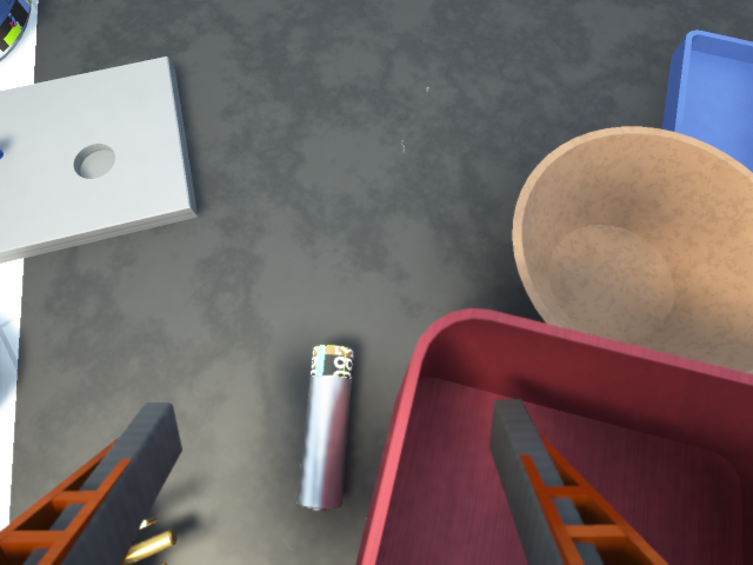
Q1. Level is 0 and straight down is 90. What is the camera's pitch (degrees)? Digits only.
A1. 70

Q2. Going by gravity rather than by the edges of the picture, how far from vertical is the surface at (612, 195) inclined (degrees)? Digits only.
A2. 34

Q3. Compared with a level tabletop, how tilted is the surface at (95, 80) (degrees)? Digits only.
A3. 0

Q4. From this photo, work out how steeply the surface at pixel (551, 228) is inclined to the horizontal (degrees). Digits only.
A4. 55

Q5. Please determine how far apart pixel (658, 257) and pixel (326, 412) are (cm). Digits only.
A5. 14

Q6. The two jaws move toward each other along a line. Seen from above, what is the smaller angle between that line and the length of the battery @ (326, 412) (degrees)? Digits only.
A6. 86

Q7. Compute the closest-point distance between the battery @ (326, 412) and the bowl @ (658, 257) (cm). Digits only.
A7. 6

